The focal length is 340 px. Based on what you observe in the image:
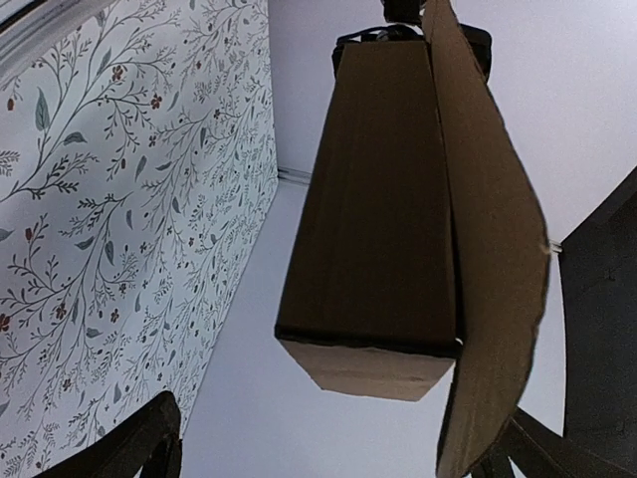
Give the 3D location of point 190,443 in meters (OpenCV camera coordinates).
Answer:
(-0.292, 0.466, 0.631)

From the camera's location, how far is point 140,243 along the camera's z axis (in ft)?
1.250

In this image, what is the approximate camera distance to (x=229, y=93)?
1.667 feet

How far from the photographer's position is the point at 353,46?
0.176 m

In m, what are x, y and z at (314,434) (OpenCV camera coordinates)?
(-0.013, 0.441, 0.671)

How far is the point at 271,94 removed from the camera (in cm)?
71.3

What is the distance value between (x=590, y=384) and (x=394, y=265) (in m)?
2.770

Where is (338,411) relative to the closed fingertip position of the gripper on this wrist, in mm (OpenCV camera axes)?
(42, 345, 610)

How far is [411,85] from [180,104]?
341mm

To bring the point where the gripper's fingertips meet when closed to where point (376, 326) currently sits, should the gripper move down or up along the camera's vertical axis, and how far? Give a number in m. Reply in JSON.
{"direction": "up", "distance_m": 0.029}

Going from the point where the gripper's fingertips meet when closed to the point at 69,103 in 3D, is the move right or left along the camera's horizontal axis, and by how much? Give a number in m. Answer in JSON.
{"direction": "left", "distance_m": 0.208}

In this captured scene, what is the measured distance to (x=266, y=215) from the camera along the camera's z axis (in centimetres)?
94.9

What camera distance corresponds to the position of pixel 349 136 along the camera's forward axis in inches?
5.08

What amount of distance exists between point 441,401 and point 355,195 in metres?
0.789

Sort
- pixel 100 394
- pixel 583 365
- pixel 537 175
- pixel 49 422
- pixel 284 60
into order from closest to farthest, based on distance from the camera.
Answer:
pixel 49 422 < pixel 100 394 < pixel 284 60 < pixel 537 175 < pixel 583 365

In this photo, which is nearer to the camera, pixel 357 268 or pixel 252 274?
pixel 357 268

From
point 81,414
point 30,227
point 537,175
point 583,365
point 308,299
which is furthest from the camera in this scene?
point 583,365

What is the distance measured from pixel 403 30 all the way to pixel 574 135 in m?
0.620

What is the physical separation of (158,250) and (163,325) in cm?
13.2

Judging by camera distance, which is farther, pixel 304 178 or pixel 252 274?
pixel 304 178

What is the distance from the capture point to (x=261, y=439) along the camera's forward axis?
655 millimetres

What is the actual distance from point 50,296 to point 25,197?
98 millimetres

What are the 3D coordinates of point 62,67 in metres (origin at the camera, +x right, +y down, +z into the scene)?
(-0.203, -0.134, 0.191)

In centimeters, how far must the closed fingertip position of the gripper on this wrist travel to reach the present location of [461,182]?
8.1

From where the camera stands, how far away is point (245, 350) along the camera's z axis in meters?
0.759

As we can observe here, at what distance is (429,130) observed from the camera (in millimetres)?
125

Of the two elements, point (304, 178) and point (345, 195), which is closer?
point (345, 195)
